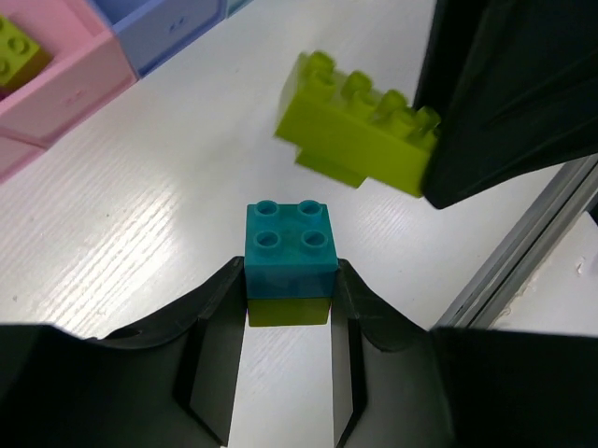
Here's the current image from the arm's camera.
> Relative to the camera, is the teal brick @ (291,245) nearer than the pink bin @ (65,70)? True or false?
true
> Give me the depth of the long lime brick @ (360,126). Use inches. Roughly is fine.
The distance from the camera to the long lime brick @ (360,126) is 5 inches.
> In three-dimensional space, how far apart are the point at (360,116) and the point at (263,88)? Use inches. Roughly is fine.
Going straight from the point at (360,116) to the point at (263,88) covers 6 inches.
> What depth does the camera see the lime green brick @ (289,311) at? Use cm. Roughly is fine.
Along the camera's viewing axis, the lime green brick @ (289,311) is 14 centimetres out.
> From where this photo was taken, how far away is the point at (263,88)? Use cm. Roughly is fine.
Looking through the camera, the point at (263,88) is about 27 centimetres away.
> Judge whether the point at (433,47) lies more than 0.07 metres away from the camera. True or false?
true
